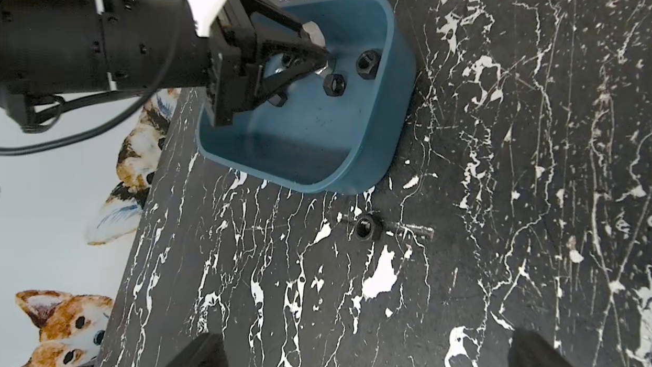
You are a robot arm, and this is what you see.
How far must the fingertips go to be at the black nut at (365, 226)? Report lengths in millimetres.
Answer: 207 millimetres.
